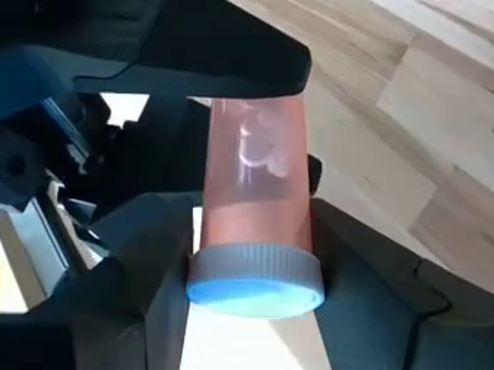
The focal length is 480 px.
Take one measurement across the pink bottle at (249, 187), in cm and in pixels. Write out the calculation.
Actual span ≈ 4.5 cm
Edges: (245, 100), (256, 316)
Span in the image = √((256 - 245)² + (316 - 100)²) = 216 px
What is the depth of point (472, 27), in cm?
20.4
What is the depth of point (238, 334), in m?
0.351
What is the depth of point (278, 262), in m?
0.084
